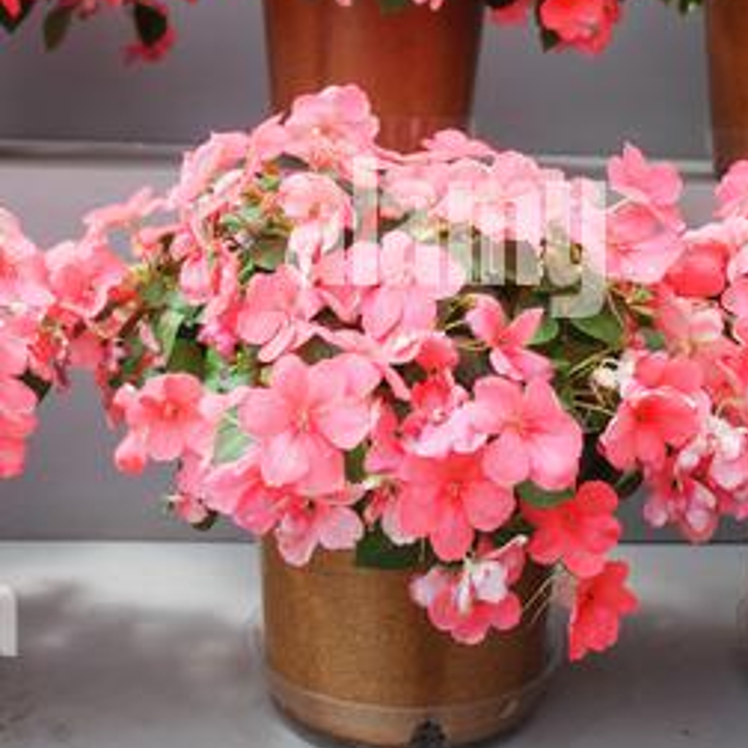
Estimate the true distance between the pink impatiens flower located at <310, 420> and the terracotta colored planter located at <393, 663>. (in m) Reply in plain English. approx 0.12 metres
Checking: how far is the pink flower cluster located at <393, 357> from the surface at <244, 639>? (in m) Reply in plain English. It comes to 0.24 metres.
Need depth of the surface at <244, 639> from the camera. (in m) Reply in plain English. 0.86 metres from the camera.
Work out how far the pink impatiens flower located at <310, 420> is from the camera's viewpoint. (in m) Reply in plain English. Depth: 0.66 metres.
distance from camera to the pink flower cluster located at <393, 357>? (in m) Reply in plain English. Around 0.67 metres.
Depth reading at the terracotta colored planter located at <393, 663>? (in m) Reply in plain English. Close to 0.74 metres.
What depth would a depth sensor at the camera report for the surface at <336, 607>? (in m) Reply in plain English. Its depth is about 0.74 metres.
